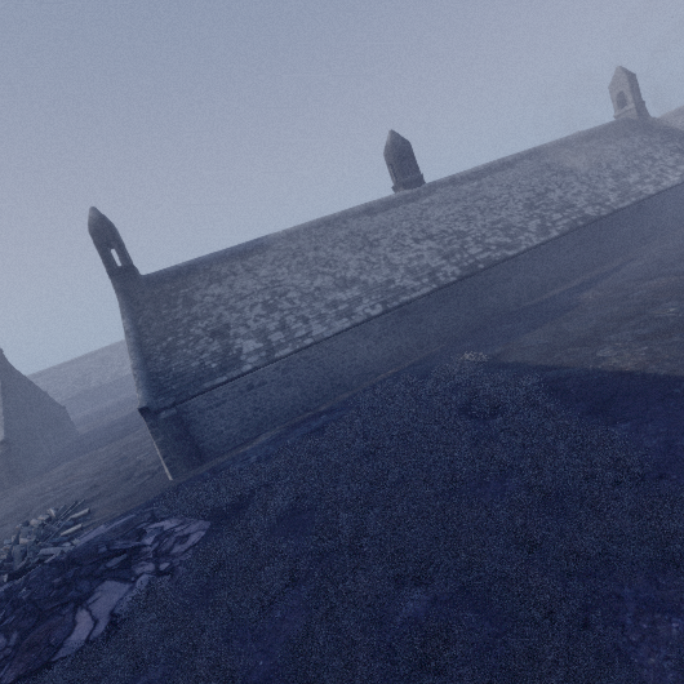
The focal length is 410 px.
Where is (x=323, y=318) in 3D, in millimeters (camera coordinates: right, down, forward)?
(-912, -1178, 20232)

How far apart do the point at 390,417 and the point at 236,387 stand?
7.83m

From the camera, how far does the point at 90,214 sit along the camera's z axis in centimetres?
2168

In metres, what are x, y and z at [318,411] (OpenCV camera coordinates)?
(-1.07, 3.11, 18.69)

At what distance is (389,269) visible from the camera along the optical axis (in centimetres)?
2252

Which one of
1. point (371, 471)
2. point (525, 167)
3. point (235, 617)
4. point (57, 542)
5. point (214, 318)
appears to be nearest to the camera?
point (235, 617)

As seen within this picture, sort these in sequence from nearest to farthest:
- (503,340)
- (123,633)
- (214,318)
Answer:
(123,633)
(503,340)
(214,318)

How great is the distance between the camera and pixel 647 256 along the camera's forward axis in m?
23.4

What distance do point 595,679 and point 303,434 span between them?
12.8 metres

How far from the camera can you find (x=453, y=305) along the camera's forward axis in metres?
21.9

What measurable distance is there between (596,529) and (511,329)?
1456 cm

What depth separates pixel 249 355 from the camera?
18.8 m

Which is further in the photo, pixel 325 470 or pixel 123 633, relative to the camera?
pixel 325 470

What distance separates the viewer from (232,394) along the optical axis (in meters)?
18.2

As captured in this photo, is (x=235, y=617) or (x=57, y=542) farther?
(x=57, y=542)

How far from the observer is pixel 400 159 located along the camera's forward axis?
91.8ft

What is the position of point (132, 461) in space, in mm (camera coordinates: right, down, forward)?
(-11490, 6533, 22907)

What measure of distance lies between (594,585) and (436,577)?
2.23 m

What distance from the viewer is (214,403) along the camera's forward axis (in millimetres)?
18001

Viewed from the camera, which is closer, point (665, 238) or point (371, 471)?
point (371, 471)

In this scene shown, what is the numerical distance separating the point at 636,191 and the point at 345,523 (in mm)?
29992

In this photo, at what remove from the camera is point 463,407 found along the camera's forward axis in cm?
1301

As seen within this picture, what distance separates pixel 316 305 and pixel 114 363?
67063 mm
